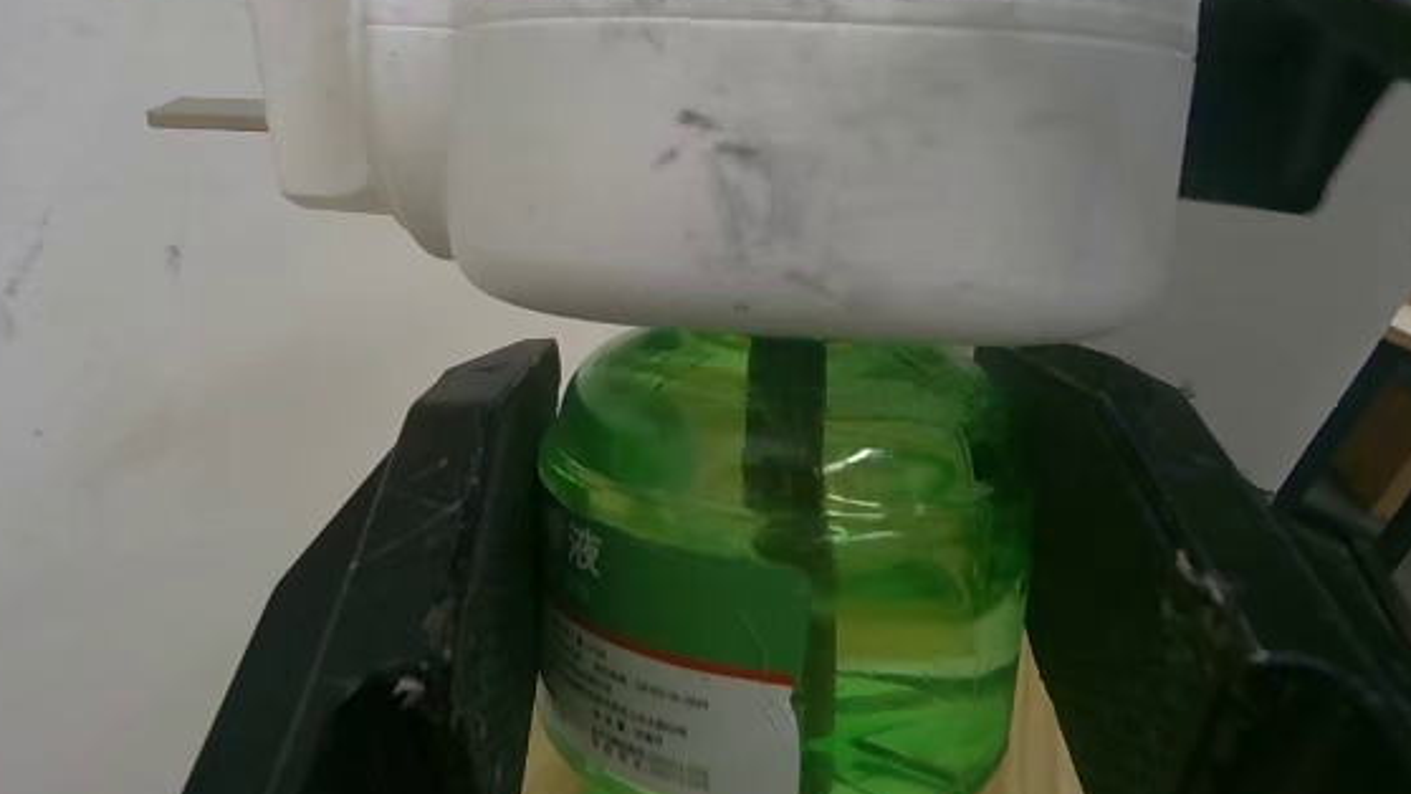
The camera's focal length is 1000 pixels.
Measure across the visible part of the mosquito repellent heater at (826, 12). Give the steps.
Physical size ≈ 6.7 cm
Edge pixels: (256, 12), (1197, 12)
Size in the image = 1197 − 256 = 941 px
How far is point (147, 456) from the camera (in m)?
0.192
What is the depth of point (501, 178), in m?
0.064
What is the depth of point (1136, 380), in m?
0.079
